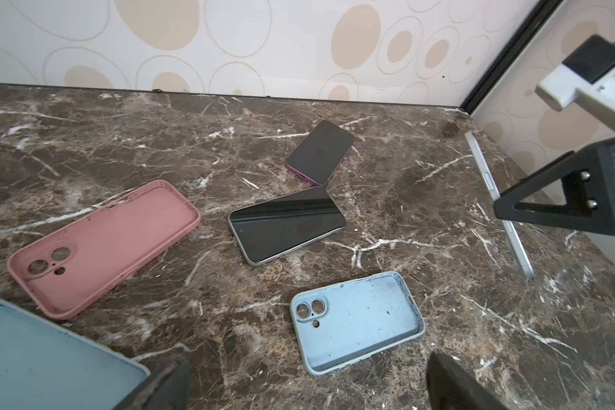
Cropping away the half of the image with the pink case at (124,235), which half would be kept, left or right? right
The pink case at (124,235) sits toward which compass direction, west or east, if this photo was taken with the camera level and looking south? east
